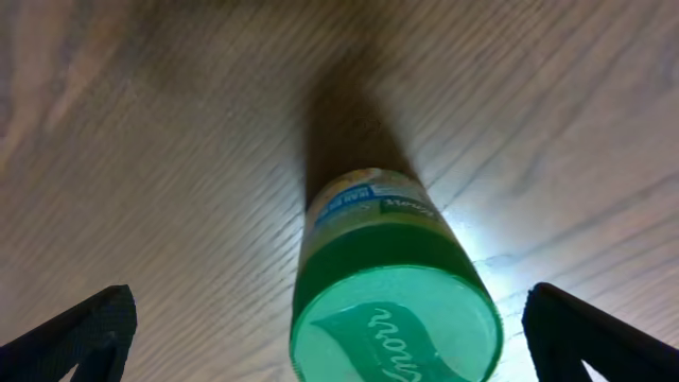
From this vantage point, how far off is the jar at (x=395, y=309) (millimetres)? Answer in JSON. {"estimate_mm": 99}
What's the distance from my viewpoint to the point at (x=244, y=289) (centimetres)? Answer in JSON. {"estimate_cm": 20}
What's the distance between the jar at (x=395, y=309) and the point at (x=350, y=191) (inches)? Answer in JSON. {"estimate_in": 2}
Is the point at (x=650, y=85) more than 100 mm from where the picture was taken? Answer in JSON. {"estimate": true}
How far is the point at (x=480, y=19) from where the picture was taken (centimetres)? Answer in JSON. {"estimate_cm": 15}
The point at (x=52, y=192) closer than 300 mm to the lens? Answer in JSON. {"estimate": true}
